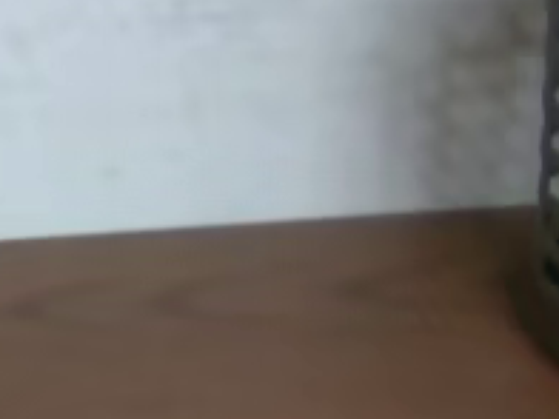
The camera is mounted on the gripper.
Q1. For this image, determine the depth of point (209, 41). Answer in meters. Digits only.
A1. 0.602

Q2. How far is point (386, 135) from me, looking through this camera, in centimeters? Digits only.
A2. 65.6

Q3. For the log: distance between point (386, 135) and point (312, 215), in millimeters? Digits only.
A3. 71

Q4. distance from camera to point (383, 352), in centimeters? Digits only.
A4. 51.2

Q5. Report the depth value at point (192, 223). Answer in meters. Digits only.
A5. 0.648

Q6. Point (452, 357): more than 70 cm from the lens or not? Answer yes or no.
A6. no

